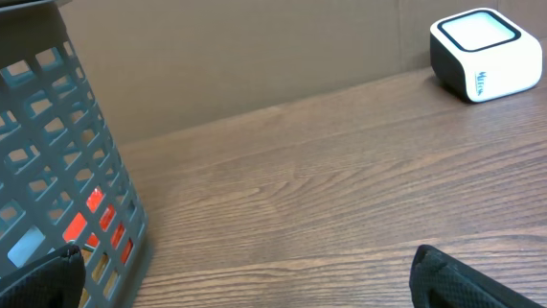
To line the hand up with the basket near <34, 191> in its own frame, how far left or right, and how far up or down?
left 138 mm / down 42 mm
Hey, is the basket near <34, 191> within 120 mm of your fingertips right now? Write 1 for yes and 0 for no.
0
